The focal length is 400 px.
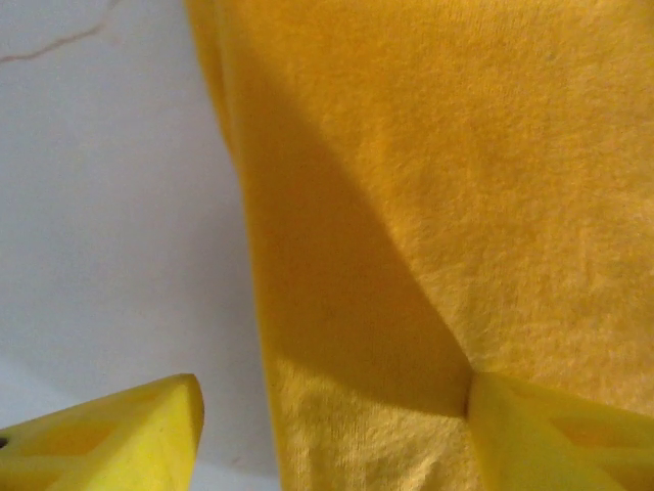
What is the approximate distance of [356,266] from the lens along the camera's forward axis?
9.4 cm

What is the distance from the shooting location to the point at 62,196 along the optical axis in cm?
10.7

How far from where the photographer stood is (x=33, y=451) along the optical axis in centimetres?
6.1

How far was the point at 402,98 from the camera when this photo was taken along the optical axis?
0.091 metres

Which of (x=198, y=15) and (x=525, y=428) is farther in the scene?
(x=198, y=15)

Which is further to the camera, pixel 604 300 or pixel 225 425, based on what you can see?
pixel 225 425

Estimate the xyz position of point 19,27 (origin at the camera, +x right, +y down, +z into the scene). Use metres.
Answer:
(-0.074, -0.052, 0.096)

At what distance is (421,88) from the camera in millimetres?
91

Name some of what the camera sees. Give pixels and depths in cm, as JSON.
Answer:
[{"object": "yellow cloth", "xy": [460, 184], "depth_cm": 9.5}]

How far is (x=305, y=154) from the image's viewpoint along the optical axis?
0.091 m

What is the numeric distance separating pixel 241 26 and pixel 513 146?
6.7 centimetres

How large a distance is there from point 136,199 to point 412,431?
0.307 feet

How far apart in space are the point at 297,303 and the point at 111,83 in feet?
0.236

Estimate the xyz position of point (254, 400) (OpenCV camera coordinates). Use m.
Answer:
(-0.023, 0.049, 0.126)

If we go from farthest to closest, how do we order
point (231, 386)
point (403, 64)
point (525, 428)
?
1. point (231, 386)
2. point (403, 64)
3. point (525, 428)

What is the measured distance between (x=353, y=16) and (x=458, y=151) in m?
0.038

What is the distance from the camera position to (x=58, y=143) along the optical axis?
0.340 feet

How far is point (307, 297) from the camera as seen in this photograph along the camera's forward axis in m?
0.095
